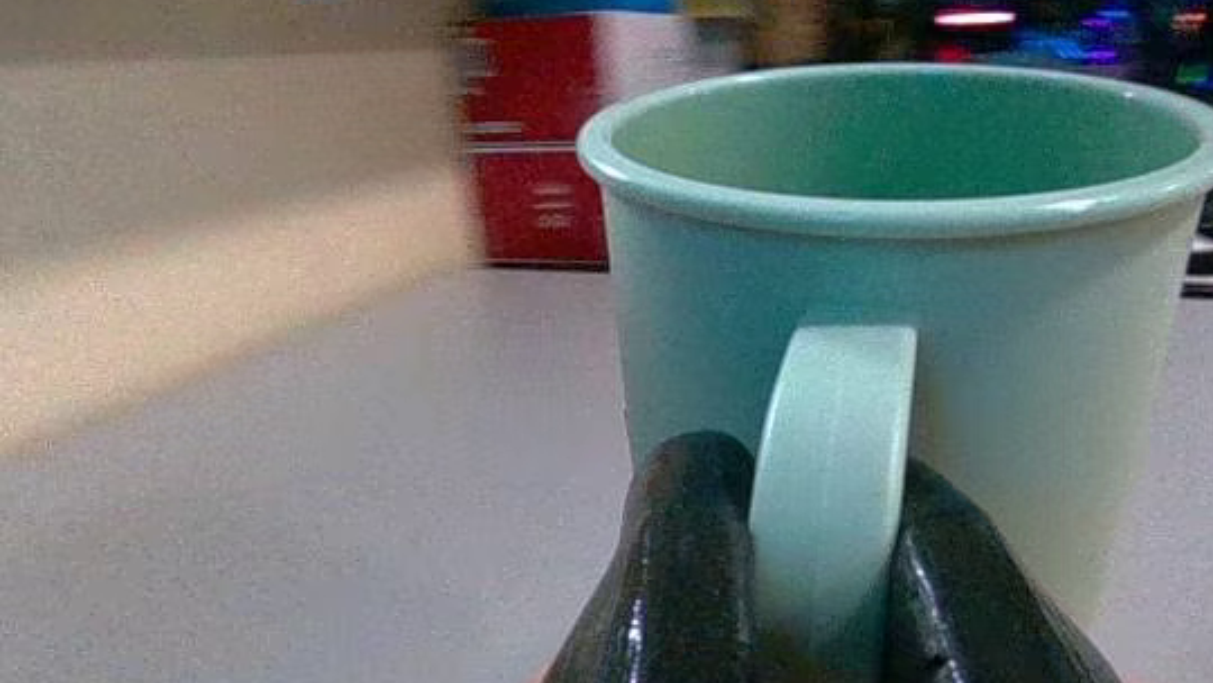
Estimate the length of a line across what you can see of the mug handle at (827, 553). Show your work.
Actual span ≈ 1.1 cm
Edge pixels: (755, 545), (888, 561)
Span in the image = √((888 − 755)² + (561 − 545)²) = 134 px
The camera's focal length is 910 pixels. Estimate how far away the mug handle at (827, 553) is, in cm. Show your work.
Distance from the camera = focal length × actual span ÷ span in the image = 910 × 1.1 ÷ 134 = 7.5 cm
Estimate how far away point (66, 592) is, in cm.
33.7
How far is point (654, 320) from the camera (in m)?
0.116
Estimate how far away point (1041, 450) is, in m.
0.108
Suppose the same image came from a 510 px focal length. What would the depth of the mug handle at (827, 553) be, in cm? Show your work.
Distance from the camera = focal length × actual span ÷ span in the image = 510 × 1.1 ÷ 134 = 4.2 cm
